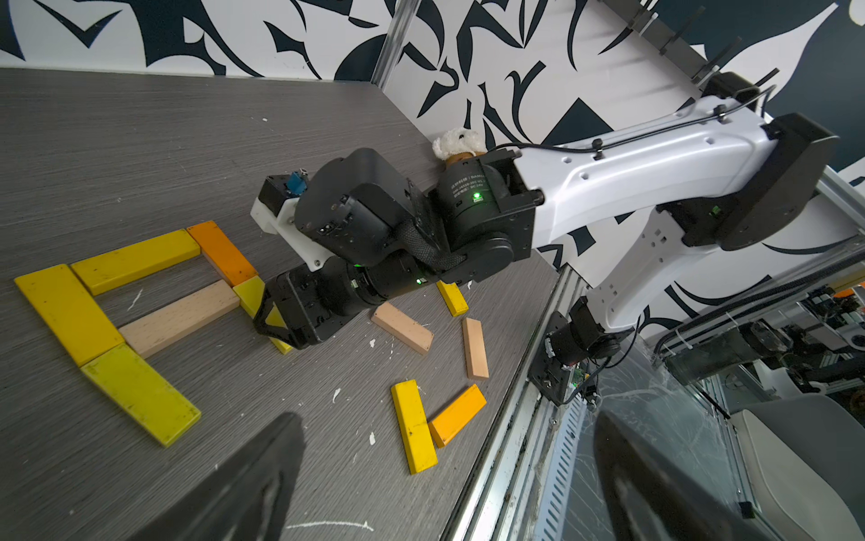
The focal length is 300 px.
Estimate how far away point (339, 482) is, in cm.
29.5
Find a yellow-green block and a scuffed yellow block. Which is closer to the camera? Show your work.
Yellow-green block: at (118, 370), depth ~ 24.7 cm
Scuffed yellow block: at (421, 457), depth ~ 33.5 cm
Comparison: 24.7 < 33.5
Closer: yellow-green block
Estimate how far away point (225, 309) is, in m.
0.318
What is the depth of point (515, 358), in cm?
52.2
